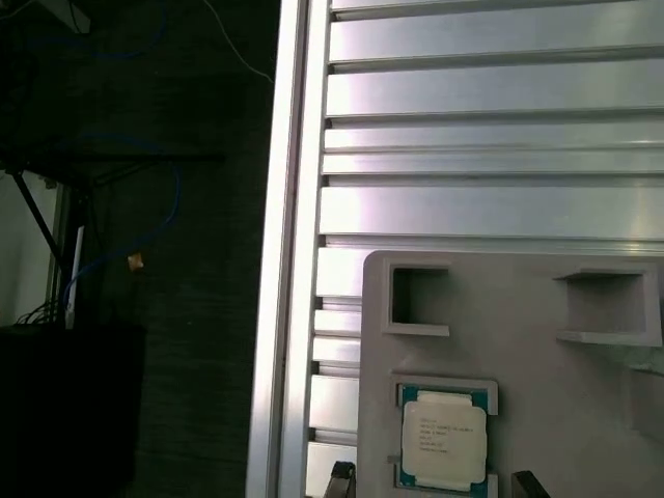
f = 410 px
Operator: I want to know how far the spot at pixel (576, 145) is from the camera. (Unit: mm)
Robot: It's about 245 mm away.
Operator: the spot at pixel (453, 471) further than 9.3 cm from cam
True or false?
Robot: True
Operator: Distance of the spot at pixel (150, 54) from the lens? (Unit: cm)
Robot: Estimated at 115.8 cm.
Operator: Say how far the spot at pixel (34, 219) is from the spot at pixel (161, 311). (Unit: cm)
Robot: roughly 38.0 cm
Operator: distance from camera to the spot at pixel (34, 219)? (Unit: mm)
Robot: The depth is 1007 mm.
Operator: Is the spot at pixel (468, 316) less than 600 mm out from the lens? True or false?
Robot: True
